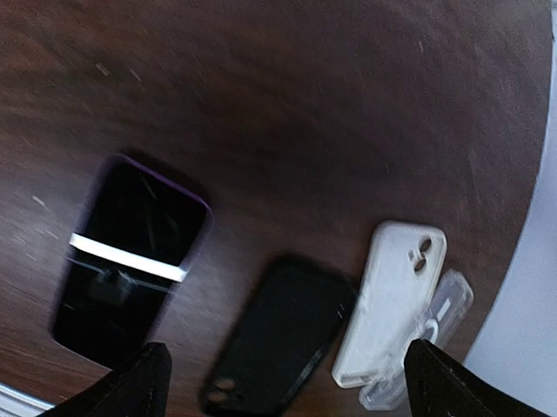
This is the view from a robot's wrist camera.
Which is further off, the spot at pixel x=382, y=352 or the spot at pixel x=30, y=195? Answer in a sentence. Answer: The spot at pixel x=382, y=352 sits farther back.
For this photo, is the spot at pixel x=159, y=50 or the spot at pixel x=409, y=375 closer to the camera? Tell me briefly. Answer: the spot at pixel x=409, y=375
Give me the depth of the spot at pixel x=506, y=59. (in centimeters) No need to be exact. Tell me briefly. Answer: 23 cm, roughly.
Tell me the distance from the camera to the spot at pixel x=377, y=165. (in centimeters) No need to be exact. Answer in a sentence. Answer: I'd say 20 cm.
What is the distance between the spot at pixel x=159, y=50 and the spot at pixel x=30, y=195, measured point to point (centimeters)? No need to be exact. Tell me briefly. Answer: 12 cm
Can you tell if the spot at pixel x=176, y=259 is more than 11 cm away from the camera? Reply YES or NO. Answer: YES
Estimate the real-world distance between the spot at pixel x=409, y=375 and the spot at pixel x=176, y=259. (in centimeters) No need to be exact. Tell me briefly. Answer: Looks like 14 cm.
